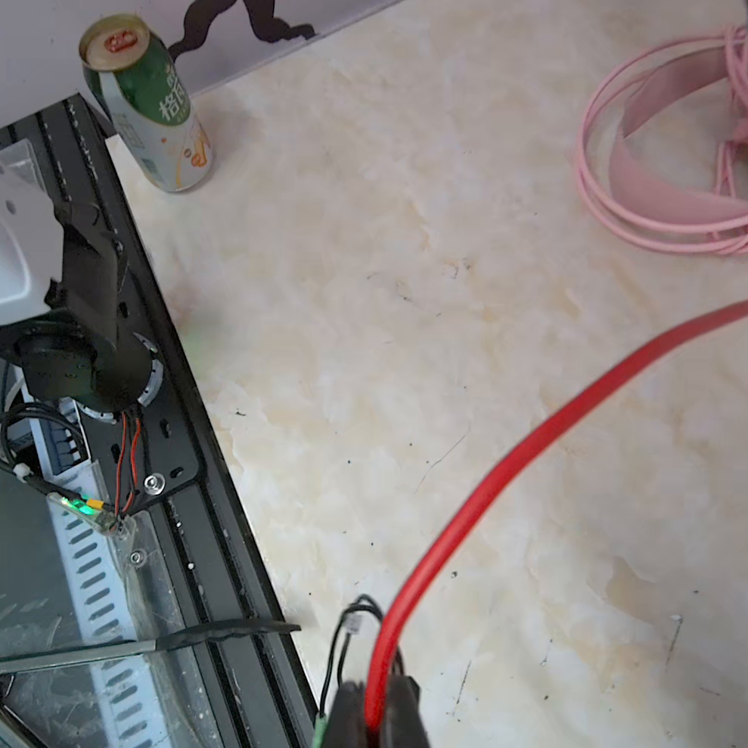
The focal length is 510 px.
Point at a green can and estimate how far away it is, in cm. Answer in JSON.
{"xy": [134, 82], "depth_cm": 37.4}
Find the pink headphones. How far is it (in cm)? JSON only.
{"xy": [653, 214], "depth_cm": 38.8}
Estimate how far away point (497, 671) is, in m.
0.332
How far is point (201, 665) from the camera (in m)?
0.345
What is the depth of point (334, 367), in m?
0.407
